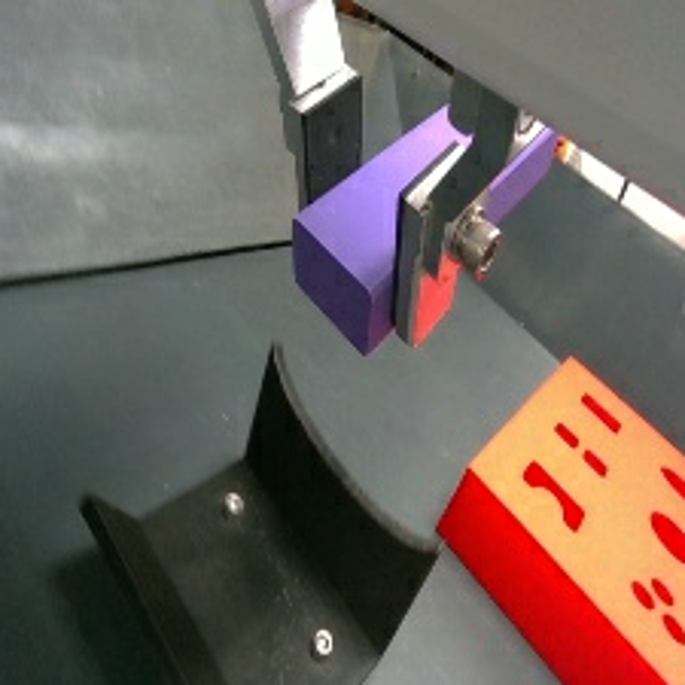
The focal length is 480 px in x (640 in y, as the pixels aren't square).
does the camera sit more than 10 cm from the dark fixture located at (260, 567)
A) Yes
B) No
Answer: A
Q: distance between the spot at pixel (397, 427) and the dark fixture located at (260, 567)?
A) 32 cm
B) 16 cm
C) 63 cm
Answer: B
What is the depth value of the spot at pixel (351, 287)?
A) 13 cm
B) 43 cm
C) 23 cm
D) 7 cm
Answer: A
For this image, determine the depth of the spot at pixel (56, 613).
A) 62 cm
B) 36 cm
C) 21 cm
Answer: C
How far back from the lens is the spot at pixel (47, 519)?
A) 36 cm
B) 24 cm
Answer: B
